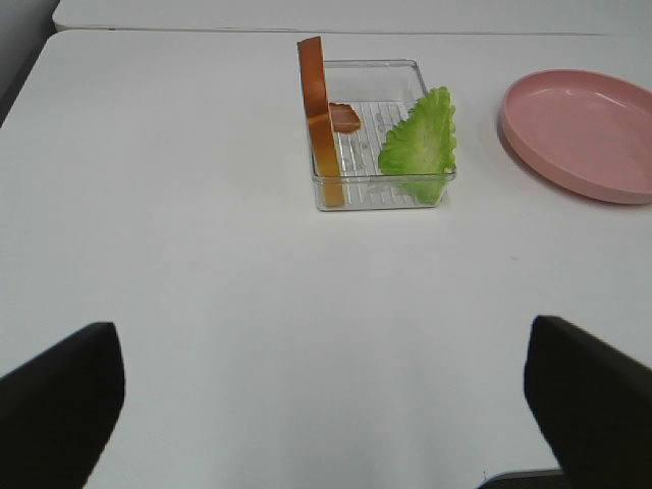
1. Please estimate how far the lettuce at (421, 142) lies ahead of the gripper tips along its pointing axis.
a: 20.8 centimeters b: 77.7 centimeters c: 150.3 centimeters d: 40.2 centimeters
d
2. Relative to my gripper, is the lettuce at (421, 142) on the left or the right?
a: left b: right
b
